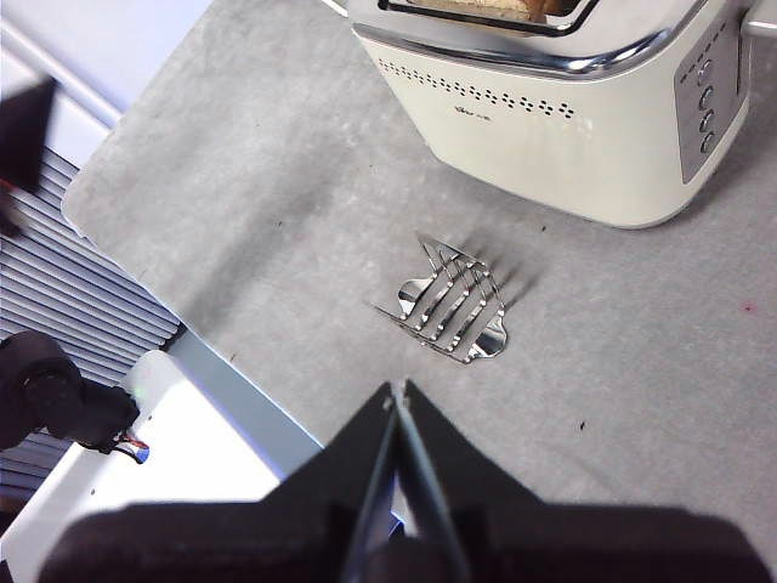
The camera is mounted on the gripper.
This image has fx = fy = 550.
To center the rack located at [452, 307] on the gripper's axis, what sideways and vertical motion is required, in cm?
right by 4.6, down by 11.0
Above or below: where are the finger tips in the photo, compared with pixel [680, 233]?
below
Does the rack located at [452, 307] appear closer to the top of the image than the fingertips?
yes
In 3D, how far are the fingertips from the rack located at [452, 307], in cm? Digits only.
34.3
